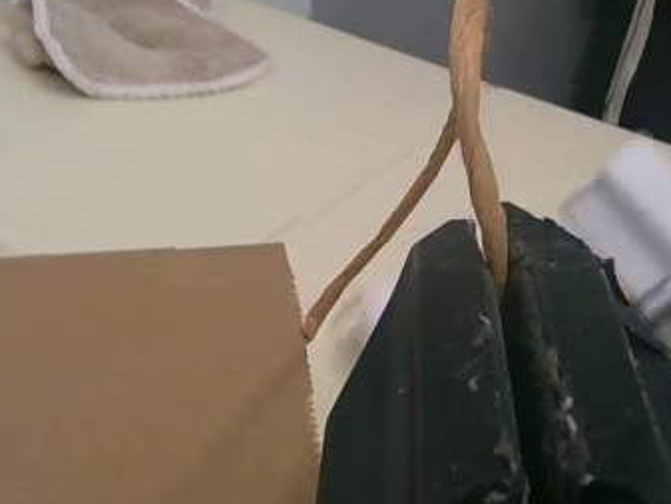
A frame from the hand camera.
Query: What's the camera's distance to pixel (600, 34)?
Result: Around 92.8 centimeters.
Query: camera distance: pixel (206, 102) less than pixel (399, 321)? Answer yes or no.
Result: No.
Query: distance camera pixel (628, 313)
Result: Around 6.9 centimeters.
Query: is pixel (636, 379) further away than 10 centimeters from cam
Answer yes or no.
Result: No.
Query: what's the real distance pixel (399, 321) to pixel (628, 313)
Result: Around 2.1 centimeters.
Query: Guess how far pixel (441, 273) is from the lens.
Result: Around 7.4 centimeters.
Query: Depth to pixel (614, 341), please.
Result: Around 6.4 centimeters.
